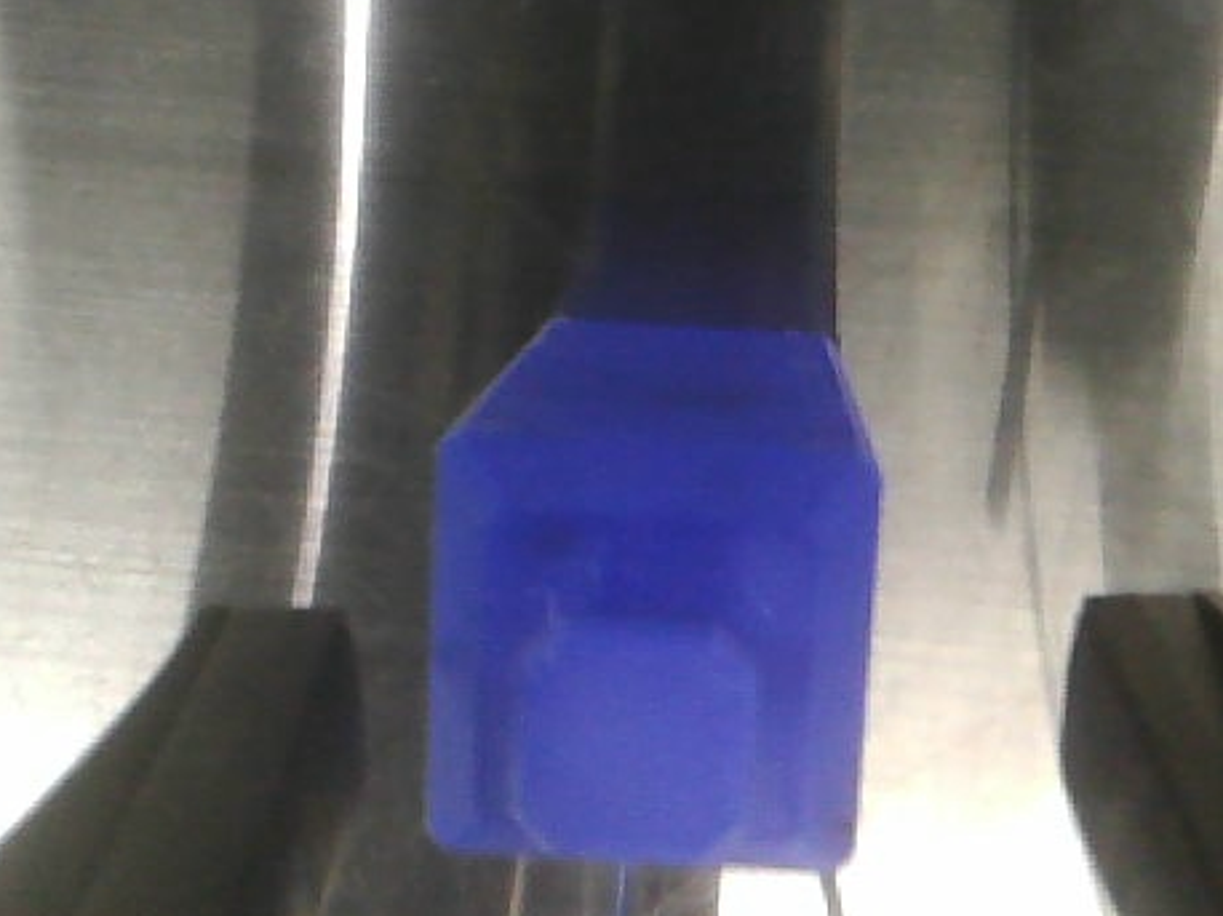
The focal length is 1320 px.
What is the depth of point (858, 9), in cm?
18.0
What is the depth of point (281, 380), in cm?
18.9
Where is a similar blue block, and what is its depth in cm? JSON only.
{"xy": [655, 522], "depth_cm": 12.8}
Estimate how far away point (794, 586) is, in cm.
12.9
